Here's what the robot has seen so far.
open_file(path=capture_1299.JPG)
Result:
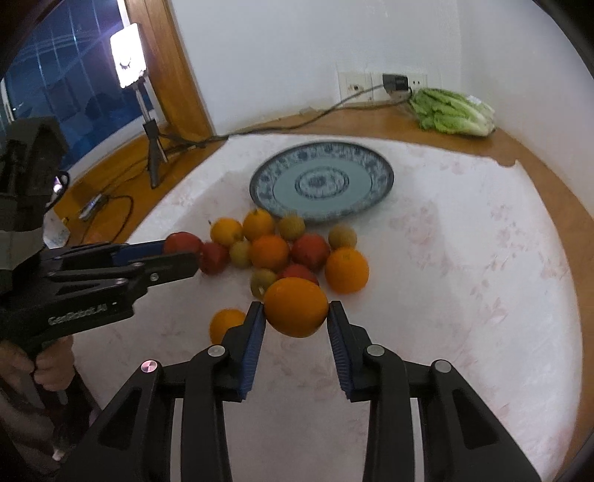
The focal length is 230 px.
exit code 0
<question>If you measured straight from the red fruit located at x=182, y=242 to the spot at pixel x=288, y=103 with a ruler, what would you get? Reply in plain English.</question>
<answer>47.9cm or so.</answer>
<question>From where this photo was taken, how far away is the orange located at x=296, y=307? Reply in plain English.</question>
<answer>Looks like 10.6cm.</answer>
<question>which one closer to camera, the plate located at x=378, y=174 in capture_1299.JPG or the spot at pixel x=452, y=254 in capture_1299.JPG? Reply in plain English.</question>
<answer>Pretty sure it's the spot at pixel x=452, y=254 in capture_1299.JPG.</answer>
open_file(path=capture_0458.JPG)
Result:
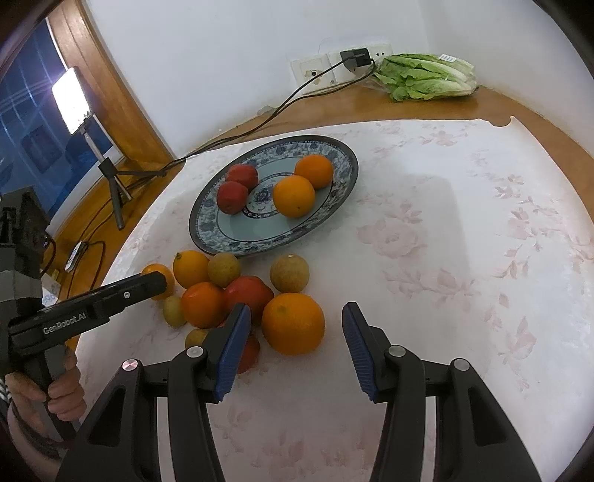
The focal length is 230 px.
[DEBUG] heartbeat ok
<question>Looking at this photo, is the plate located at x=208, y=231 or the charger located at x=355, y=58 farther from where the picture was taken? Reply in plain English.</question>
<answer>the charger</answer>
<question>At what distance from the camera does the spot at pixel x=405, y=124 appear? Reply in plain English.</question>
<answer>Close to 23.8cm.</answer>
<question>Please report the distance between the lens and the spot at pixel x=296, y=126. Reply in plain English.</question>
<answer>Maybe 33.7cm.</answer>
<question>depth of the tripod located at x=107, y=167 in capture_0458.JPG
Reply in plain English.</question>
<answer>Approximately 33.0cm.</answer>
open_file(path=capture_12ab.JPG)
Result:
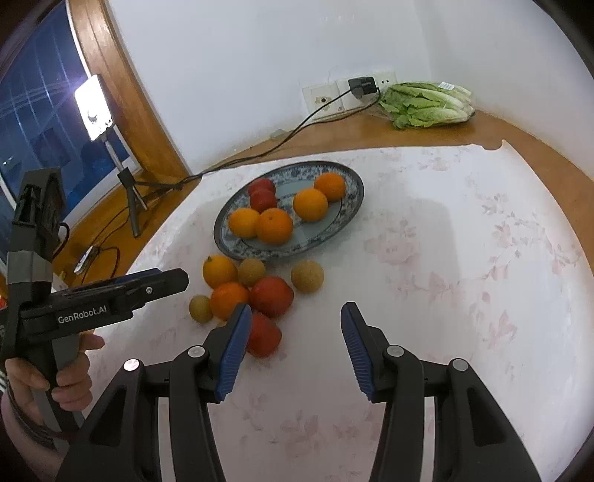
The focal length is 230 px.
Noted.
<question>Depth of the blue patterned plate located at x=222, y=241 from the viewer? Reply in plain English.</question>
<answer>Maybe 23.9cm.</answer>
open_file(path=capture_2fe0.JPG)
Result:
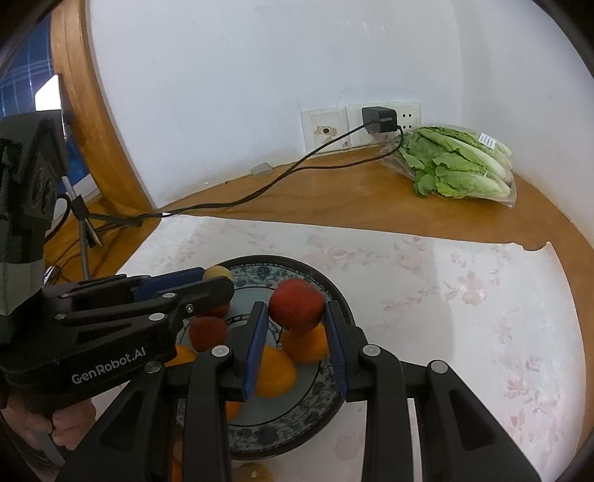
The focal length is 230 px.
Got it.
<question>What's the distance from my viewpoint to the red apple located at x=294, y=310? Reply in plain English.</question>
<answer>Depth: 11.2cm.</answer>
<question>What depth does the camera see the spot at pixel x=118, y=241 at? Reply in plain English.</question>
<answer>About 35.1cm from the camera.</answer>
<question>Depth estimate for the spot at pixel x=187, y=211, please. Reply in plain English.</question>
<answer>35.5cm, roughly.</answer>
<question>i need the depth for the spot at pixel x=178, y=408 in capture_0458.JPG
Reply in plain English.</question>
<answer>4.6cm from the camera.</answer>
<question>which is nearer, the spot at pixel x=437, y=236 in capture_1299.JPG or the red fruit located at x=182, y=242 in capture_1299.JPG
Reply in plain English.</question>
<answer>The red fruit located at x=182, y=242 in capture_1299.JPG is nearer the lens.</answer>
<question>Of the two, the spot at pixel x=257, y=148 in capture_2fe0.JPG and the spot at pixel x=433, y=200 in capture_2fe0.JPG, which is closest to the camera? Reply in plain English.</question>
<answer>Going with the spot at pixel x=433, y=200 in capture_2fe0.JPG.</answer>
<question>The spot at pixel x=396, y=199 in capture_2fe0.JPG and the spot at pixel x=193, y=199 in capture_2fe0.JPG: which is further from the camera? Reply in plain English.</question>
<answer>The spot at pixel x=193, y=199 in capture_2fe0.JPG is further away.</answer>
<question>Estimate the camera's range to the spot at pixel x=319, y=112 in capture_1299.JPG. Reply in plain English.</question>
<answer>Close to 48.6cm.</answer>
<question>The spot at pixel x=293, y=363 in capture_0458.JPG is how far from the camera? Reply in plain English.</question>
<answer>12.3cm or so.</answer>
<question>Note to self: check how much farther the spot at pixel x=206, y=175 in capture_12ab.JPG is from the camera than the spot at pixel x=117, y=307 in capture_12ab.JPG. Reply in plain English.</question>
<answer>Estimated 36.1cm.</answer>
